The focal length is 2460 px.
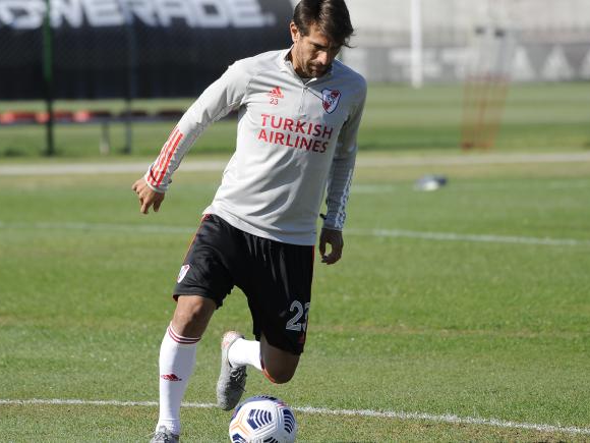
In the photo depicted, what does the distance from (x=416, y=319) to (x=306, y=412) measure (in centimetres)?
534

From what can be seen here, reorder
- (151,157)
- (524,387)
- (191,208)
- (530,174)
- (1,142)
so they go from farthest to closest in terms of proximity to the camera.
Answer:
(1,142) → (151,157) → (530,174) → (191,208) → (524,387)

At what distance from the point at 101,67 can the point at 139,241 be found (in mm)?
26178

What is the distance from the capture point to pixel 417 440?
37.3ft

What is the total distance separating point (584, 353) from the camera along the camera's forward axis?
50.7ft

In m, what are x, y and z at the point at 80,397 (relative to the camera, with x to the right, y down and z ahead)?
(-1.15, 0.94, 13.19)

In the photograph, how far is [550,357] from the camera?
15257mm

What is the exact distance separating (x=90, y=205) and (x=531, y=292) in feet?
46.5

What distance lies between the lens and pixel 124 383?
1400 cm

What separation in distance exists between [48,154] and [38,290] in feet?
96.0

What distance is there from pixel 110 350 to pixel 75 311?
274 centimetres

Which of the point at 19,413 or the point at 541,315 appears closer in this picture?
the point at 19,413

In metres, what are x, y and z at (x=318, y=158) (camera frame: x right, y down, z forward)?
(0.11, -0.29, 11.31)

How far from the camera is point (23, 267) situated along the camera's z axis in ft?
74.6

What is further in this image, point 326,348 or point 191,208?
point 191,208

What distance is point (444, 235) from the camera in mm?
26335

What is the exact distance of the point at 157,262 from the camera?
23.4m

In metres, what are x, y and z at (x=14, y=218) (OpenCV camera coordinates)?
(-3.44, -0.04, 30.27)

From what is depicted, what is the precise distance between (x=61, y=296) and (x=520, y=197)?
1460 cm

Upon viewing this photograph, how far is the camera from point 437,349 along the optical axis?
15840mm

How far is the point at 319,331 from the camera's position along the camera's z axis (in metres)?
17.2

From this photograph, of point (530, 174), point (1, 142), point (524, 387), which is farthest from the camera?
point (1, 142)
